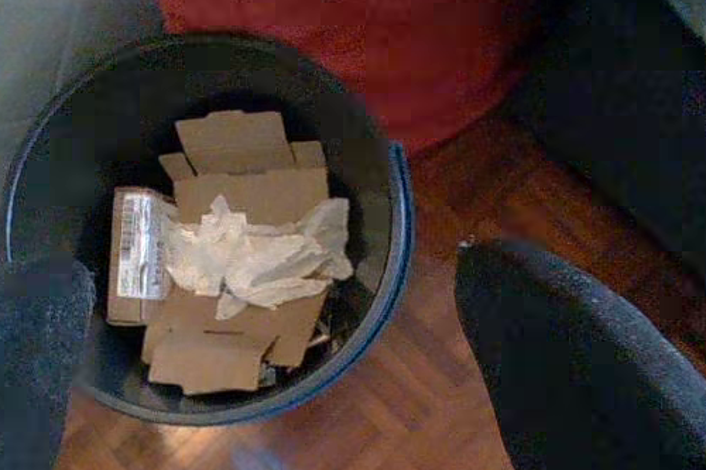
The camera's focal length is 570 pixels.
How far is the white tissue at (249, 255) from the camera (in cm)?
55.1
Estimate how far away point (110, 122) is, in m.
0.469
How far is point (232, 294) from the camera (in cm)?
52.4
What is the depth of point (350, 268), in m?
0.519
